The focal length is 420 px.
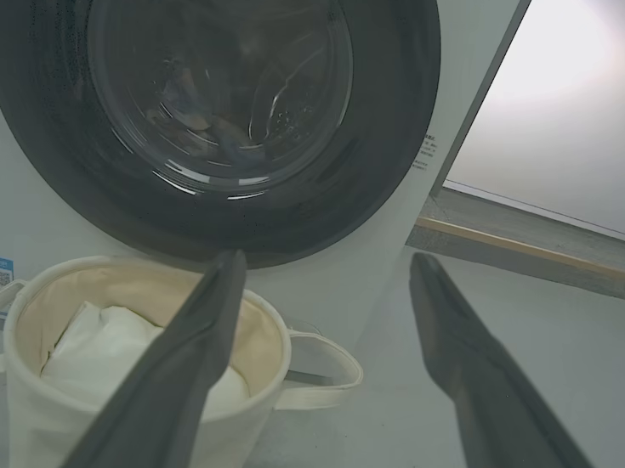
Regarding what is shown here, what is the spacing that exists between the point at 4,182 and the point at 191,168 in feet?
0.77

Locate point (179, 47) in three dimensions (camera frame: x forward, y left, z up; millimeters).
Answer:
(518, 164, 231)

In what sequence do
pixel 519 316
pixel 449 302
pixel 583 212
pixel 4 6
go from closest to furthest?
pixel 449 302, pixel 4 6, pixel 519 316, pixel 583 212

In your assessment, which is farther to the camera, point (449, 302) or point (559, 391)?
point (559, 391)

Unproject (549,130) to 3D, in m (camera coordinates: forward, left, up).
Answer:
(1.596, -0.942, 0.412)

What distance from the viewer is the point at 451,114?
1.697 feet

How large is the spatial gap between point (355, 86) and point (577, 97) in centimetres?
146.4

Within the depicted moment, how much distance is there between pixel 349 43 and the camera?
46.6 centimetres

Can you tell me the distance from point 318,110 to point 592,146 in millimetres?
1611

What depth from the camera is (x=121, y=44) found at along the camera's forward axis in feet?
1.63

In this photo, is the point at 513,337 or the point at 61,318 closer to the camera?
the point at 61,318

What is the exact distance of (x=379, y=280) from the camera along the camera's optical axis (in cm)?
65.0

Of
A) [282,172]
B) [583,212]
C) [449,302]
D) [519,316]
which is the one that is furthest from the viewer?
[583,212]

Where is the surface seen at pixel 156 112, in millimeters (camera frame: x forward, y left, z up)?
(571, 211, 164)

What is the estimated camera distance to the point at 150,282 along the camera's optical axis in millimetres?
616

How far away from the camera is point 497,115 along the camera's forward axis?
61.58 inches

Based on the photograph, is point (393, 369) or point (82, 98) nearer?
point (82, 98)

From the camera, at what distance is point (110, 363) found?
1.885 ft

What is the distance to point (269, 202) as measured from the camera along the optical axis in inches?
21.90

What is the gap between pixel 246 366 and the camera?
24.23 inches

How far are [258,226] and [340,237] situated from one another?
0.356ft

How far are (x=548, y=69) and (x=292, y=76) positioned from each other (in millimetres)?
1374

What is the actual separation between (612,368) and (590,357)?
0.210ft
